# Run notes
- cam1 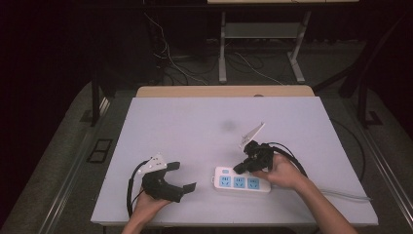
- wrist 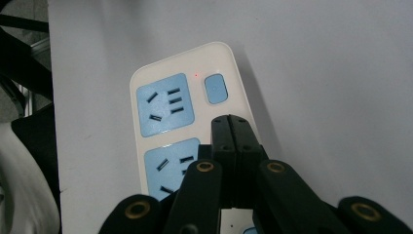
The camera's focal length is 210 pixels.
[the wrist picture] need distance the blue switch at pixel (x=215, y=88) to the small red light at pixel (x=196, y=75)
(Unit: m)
0.015
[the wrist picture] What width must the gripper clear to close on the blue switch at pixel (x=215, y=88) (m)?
0.012
